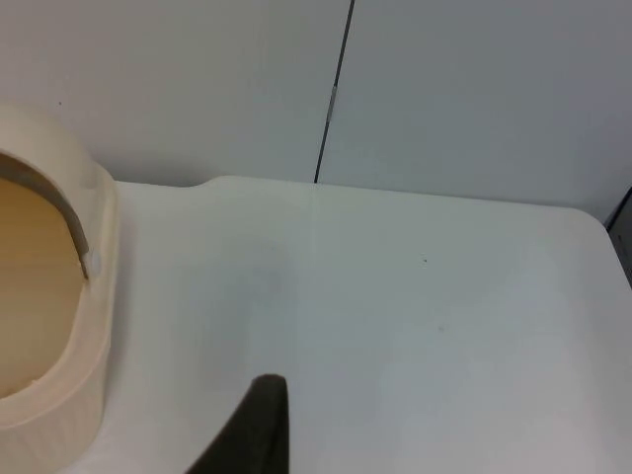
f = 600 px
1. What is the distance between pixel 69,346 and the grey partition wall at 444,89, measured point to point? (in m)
0.449m
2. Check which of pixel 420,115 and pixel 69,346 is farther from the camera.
pixel 420,115
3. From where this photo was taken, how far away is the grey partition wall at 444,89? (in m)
0.639m
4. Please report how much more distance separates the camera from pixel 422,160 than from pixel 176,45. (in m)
0.127m
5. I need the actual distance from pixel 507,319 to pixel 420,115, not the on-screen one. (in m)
0.242m
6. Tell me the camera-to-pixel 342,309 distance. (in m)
0.628m
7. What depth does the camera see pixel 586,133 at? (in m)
0.692m
